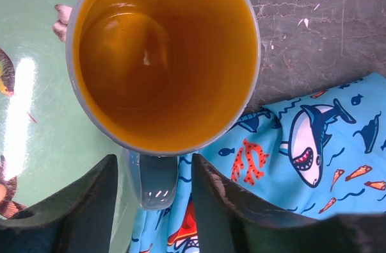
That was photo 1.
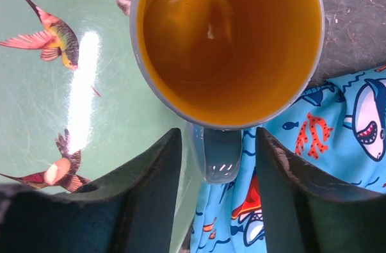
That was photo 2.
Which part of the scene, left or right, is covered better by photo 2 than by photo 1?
left
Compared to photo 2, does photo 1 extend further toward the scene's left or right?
right
